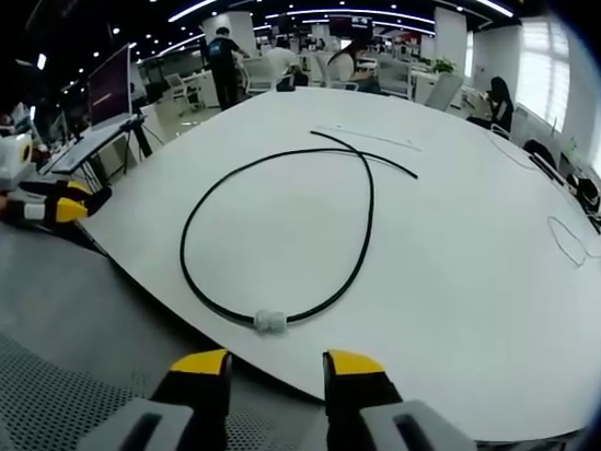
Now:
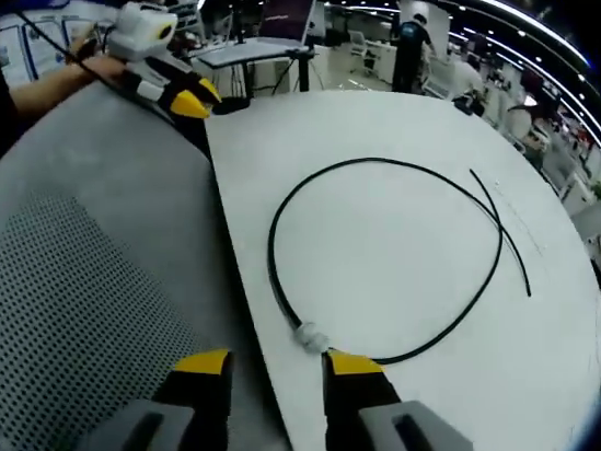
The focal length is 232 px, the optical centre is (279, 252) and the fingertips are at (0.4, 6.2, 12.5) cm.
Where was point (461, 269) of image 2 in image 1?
[345, 204]
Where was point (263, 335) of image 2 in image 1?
[232, 346]
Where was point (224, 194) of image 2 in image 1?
[130, 269]
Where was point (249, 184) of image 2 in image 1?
[145, 251]
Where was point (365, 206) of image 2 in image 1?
[245, 209]
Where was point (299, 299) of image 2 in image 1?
[237, 302]
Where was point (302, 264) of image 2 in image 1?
[223, 279]
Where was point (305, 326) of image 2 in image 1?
[258, 316]
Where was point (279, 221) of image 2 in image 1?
[186, 259]
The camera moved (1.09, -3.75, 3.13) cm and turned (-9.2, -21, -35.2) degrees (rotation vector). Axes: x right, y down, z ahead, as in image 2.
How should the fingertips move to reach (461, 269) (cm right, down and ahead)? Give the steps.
Match in image 1: (345, 204)
Lens distortion: too large to triangulate
Depth by eye: about 23.5 cm
Right of the camera: about 23.9 cm
Down from the camera: about 2.3 cm
Offset = (right, down, depth) - fingertips = (23.9, 2.3, 23.5) - (0.4, 6.2, 12.5) = (23.5, -3.9, 11.0) cm
Between the fingers? no
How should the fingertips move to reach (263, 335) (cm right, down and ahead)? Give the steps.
Match in image 1: (232, 346)
Lens distortion: small
Corrected for the turn = (232, 346) rotated by (9.2, 21, 35.2) degrees = (282, 288)
Shift in y = 288 - 335 = -47 px
Pixels from centre = 288 - 252 = 36 px
Depth = (focal length * move down - pixels from centre * move ahead) / shift = (232 * (-3.75) - 36 * 3.13) / (-47) = (-870 - 112.68) / (-47) = -982.68 / (-47) = 20.9 cm
Right of the camera: about -1.6 cm
Down from the camera: about 7.9 cm
Offset = (right, down, depth) - fingertips = (-1.6, 7.9, 20.9) - (0.4, 6.2, 12.5) = (-2.0, 1.7, 8.4) cm
Between the fingers? no
